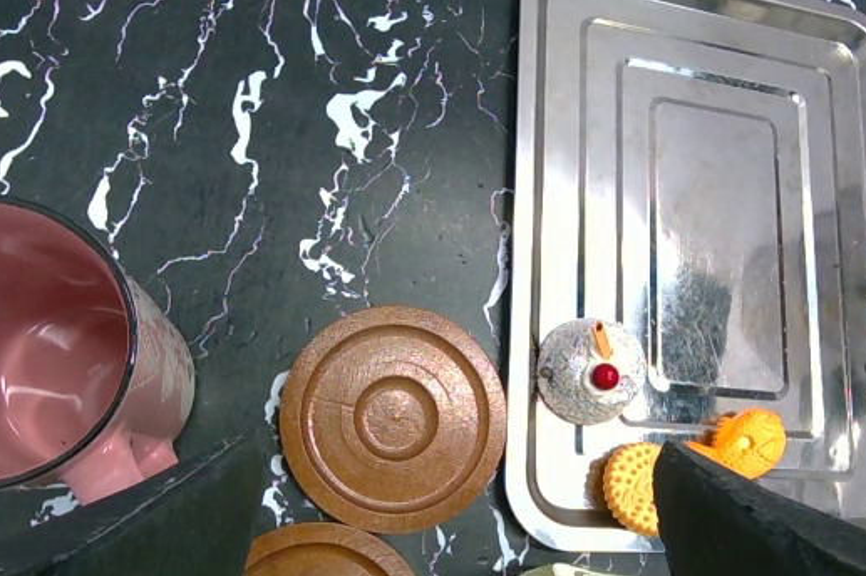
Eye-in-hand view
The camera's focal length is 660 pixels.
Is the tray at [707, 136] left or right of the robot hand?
right
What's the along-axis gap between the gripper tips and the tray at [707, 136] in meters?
around 0.280 m
